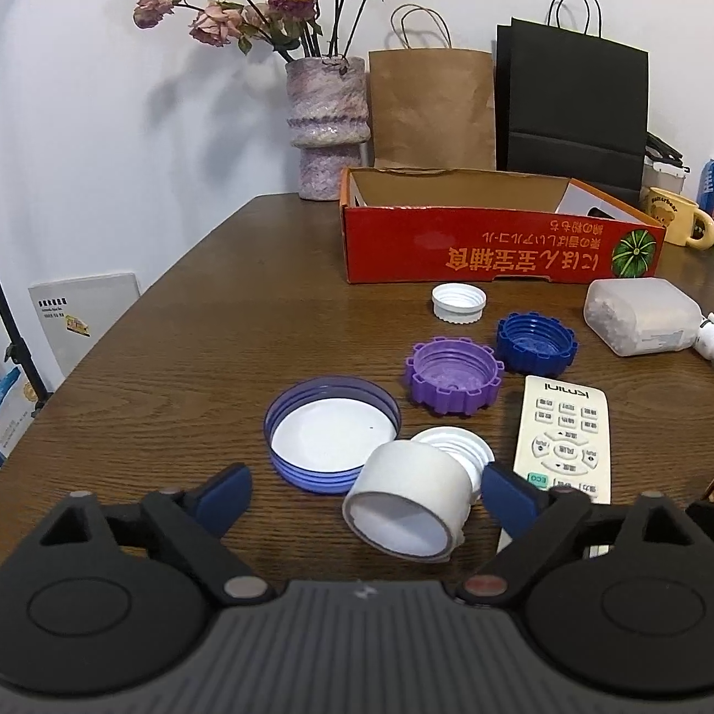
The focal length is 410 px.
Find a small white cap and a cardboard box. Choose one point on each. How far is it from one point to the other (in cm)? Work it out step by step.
Small white cap: pixel (459, 303), depth ≈ 28.7 cm
Cardboard box: pixel (459, 224), depth ≈ 31.5 cm
Gap across the image ≈ 7.1 cm
Depth gap = 31.5 − 28.7 = 2.8 cm
Straight-line distance = √(gap across the image² + depth gap²) = √(7.1² + 2.8²) = 7.6 cm
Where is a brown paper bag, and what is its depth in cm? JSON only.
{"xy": [431, 100], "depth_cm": 54.4}
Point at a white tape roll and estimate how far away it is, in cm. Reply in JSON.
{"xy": [404, 474], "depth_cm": 13.2}
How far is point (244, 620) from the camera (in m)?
0.05
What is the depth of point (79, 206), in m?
0.72
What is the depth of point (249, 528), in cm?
16.2
